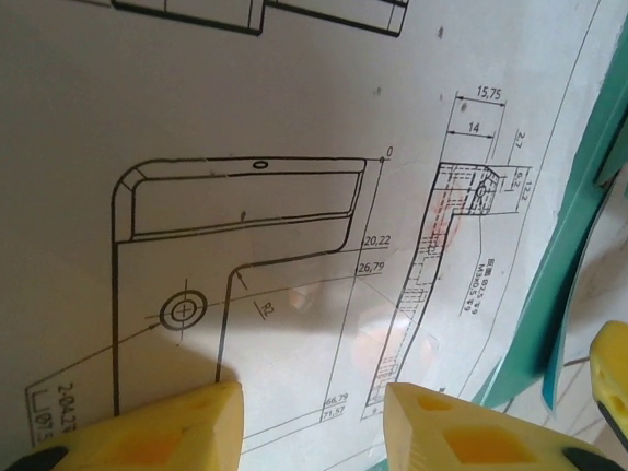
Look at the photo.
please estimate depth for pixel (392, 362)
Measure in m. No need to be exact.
About 0.12 meters from the camera.

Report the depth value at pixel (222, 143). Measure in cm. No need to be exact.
Its depth is about 6 centimeters.

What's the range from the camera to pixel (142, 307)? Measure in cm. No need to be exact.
I'd say 7 centimeters.

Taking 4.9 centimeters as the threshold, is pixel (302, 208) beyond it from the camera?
yes

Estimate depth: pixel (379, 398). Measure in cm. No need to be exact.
That's 13 centimeters.

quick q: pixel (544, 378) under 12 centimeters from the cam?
no

